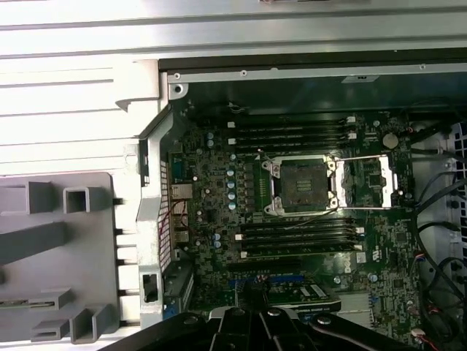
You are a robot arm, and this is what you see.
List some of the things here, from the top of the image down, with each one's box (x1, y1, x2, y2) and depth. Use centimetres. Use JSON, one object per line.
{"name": "black cable", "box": [399, 97, 467, 121], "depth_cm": 33.8}
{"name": "green motherboard", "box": [169, 112, 420, 344], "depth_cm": 36.2}
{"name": "black cable", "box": [409, 120, 460, 144], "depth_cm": 38.0}
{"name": "black cable", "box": [411, 148, 467, 164], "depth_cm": 38.3}
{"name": "gray plastic tray", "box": [0, 173, 120, 344], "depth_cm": 36.9}
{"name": "black cable", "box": [416, 178, 467, 215], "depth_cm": 31.1}
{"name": "black cable", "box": [414, 222, 465, 301], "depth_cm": 37.5}
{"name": "black cable", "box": [424, 257, 467, 292], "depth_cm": 35.8}
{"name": "black cable", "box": [420, 304, 460, 344], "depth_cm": 35.2}

